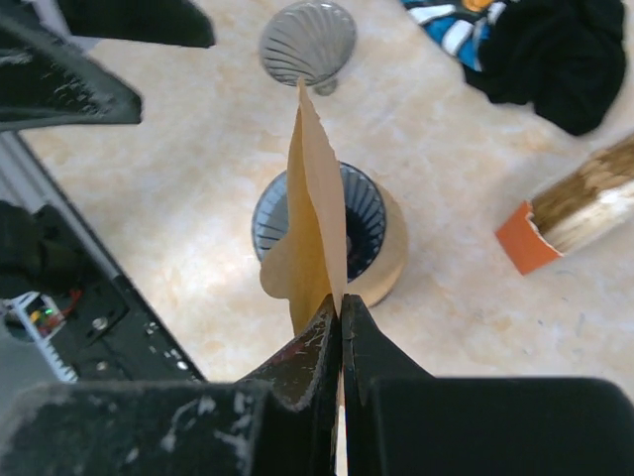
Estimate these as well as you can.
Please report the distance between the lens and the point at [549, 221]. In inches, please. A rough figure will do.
15
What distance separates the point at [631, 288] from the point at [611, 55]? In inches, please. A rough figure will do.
10
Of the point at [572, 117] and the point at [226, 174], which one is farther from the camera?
point at [226, 174]
